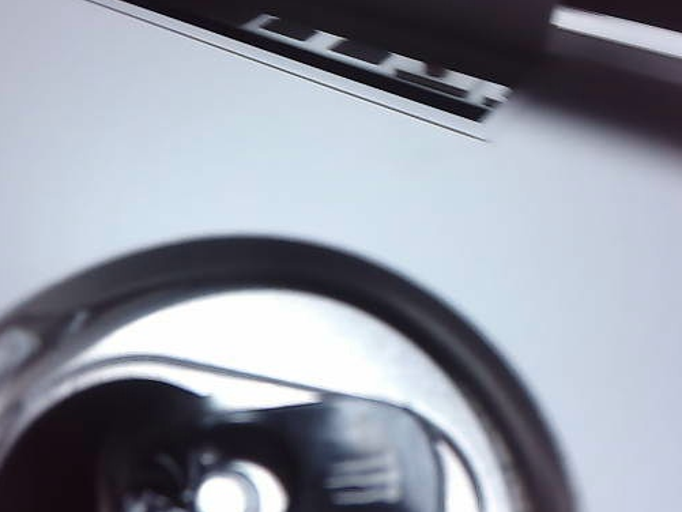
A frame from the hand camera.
The distance between the lens and the surface at (309, 18) is 48.2 cm.
The distance between the lens and the surface at (291, 181) is 34.3 cm.
The distance between the lens and the surface at (414, 116) is 38.5 cm.
The distance between the lens and the surface at (591, 465) is 22.2 cm.
